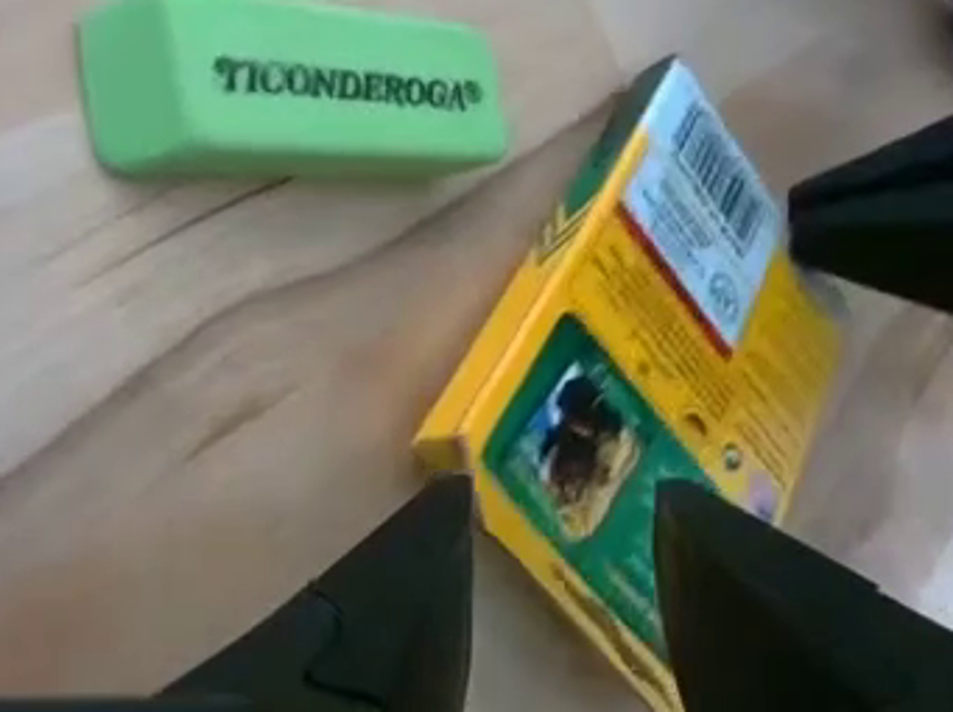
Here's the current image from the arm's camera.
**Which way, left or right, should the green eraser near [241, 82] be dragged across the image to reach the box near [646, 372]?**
Right.

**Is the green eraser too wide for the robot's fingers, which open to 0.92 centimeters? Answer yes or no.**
Yes.

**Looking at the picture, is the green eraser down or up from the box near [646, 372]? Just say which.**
Up.

